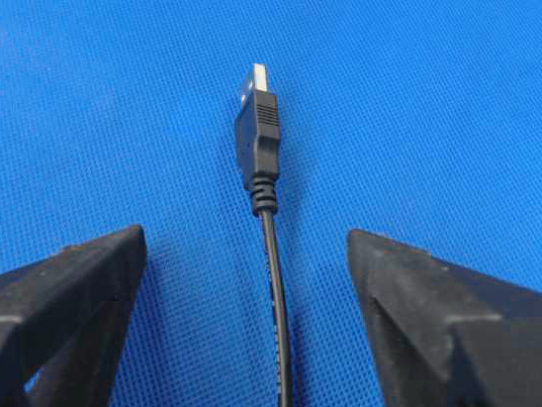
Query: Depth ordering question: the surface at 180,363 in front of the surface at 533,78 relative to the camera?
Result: yes
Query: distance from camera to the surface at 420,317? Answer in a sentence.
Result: The z-distance from the camera to the surface at 420,317 is 10.9 centimeters.
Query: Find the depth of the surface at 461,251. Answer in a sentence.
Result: In this image, the depth of the surface at 461,251 is roughly 17.6 centimeters.
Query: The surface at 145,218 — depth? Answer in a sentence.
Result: From the lens, the surface at 145,218 is about 17.1 centimeters away.
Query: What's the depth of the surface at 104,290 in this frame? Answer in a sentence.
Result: In camera coordinates, the surface at 104,290 has a depth of 12.5 centimeters.
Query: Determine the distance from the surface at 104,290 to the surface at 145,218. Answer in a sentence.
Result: The surface at 145,218 lies at a distance from the surface at 104,290 of about 4.7 centimeters.
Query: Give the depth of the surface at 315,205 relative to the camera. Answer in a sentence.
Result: In this image, the depth of the surface at 315,205 is roughly 17.8 centimeters.
